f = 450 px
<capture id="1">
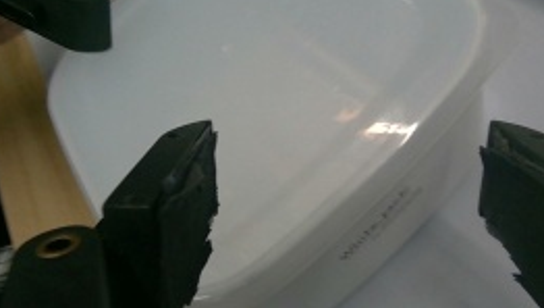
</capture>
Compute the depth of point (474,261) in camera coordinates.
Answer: approx. 13.9 centimetres
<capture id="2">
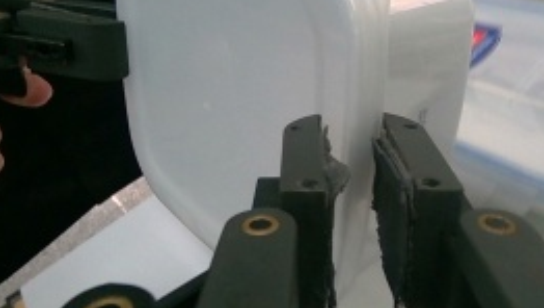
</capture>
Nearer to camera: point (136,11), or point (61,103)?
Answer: point (136,11)
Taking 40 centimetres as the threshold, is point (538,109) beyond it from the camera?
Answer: no
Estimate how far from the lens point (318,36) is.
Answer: approx. 9.8 centimetres
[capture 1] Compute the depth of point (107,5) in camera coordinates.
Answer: approx. 14.1 centimetres
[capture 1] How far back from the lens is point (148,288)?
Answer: approx. 7.0 centimetres
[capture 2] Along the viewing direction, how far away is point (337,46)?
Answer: approx. 9.4 centimetres
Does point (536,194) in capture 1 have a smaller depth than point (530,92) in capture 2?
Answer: yes
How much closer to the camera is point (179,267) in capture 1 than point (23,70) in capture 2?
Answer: 14.9 centimetres
